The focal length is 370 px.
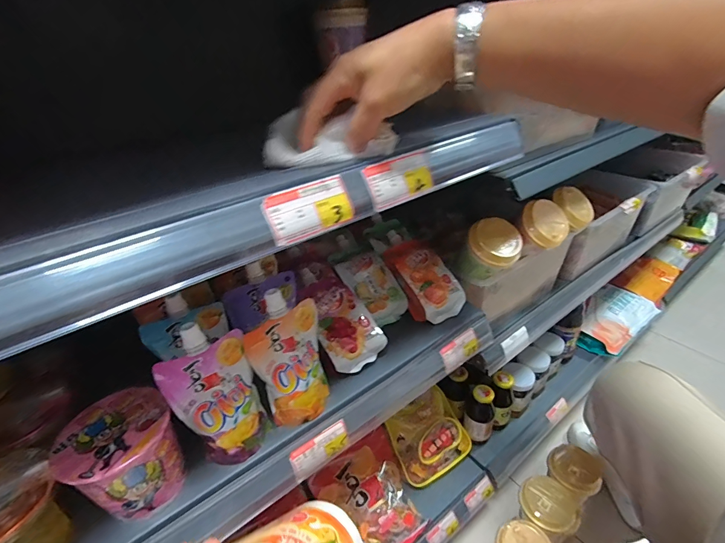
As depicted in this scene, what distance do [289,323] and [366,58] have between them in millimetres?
256

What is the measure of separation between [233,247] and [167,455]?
0.753ft

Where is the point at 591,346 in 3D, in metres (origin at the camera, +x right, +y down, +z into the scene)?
(0.637, 0.210, 1.029)

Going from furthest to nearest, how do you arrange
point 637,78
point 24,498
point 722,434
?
point 722,434 → point 24,498 → point 637,78

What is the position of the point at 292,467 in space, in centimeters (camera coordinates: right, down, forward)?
(-7.8, 21.9, 41.2)

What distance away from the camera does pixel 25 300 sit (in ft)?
0.715

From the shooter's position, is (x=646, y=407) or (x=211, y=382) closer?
(x=211, y=382)

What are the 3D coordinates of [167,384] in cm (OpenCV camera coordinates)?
(-18.0, 10.4, 34.0)

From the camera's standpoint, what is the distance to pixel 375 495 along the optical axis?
0.672 metres

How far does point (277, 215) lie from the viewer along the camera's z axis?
0.922ft

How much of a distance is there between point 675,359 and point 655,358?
5.4cm

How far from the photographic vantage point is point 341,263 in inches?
23.03

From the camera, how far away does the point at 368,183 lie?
0.324m

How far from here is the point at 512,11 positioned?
0.254m

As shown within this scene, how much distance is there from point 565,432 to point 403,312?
2.241ft

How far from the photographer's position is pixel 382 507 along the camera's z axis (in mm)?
664

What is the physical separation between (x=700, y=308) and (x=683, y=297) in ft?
0.202

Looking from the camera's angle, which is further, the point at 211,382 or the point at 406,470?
the point at 406,470

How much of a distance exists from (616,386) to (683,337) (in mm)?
998

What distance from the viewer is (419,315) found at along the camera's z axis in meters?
0.576

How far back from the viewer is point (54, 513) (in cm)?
34.8

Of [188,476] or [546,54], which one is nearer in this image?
[546,54]

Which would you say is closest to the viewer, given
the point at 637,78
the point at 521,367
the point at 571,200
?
the point at 637,78
